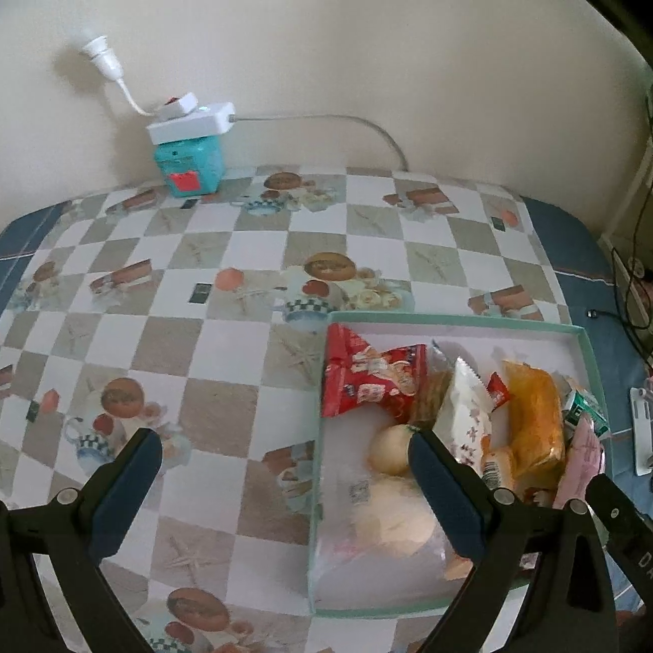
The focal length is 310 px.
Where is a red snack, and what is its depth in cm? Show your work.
Pixel: (358, 375)
Opposite edges: (325, 369), (415, 388)
Apparent size = sqrt((415 - 325)^2 + (388 - 369)^2) = 92 px
Real size ≈ 6.6 cm
Depth = focal length * real size / apparent size = 310 * 6.6 / 92 = 22.2 cm
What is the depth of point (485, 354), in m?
0.241
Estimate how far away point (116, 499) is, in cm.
7.0
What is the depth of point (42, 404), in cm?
26.4
